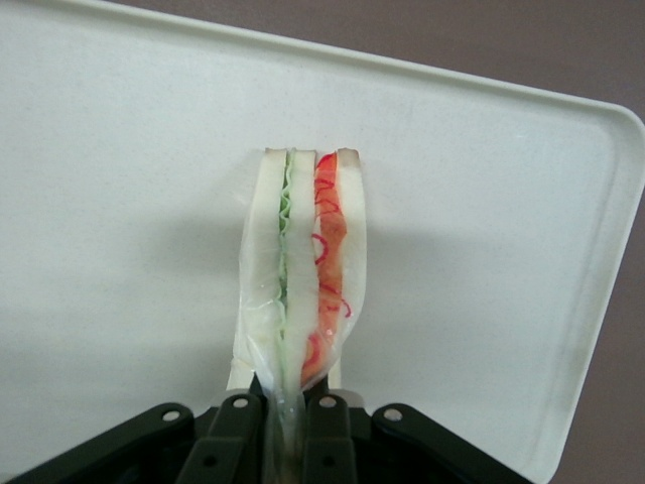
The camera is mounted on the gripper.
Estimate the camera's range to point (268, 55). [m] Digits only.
0.189
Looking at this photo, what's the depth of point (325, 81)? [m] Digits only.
0.196
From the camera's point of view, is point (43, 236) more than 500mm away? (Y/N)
N
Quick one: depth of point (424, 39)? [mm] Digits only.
200
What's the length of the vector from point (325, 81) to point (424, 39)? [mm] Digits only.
57
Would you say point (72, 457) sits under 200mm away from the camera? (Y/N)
Y
